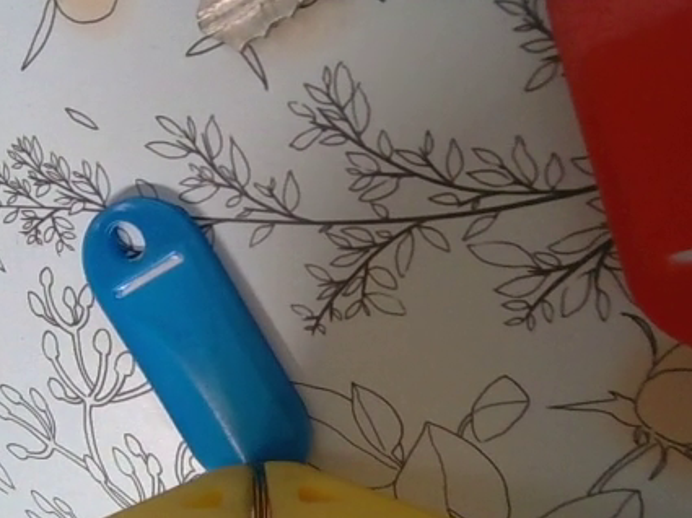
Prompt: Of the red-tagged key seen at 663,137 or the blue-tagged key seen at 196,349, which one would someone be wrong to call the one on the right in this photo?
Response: The blue-tagged key

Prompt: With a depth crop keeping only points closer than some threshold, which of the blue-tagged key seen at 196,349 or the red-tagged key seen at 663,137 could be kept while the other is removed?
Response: The red-tagged key

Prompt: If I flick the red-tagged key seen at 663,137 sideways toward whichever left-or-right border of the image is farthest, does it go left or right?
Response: Left

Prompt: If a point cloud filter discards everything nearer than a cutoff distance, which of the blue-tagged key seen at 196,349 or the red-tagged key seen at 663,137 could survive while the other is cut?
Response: The blue-tagged key

